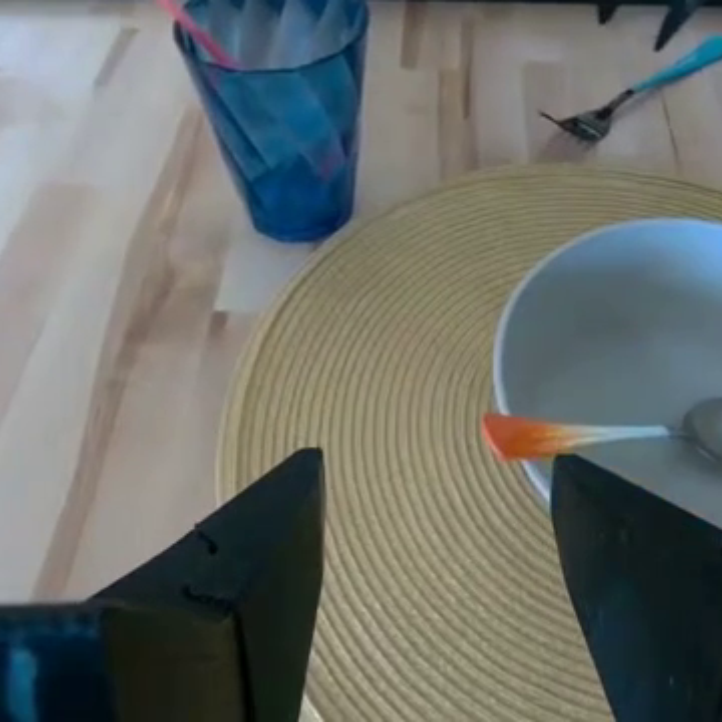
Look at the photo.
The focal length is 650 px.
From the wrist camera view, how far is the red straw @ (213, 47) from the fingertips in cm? Roughly 27.5 cm.
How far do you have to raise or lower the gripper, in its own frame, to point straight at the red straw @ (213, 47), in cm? Up: 9.3 cm.
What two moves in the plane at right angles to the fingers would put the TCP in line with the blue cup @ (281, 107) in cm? Left: 5.8 cm / up: 6.6 cm.
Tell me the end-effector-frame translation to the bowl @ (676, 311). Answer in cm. Right: 12.7 cm / down: 2.5 cm / forward: 20.2 cm.
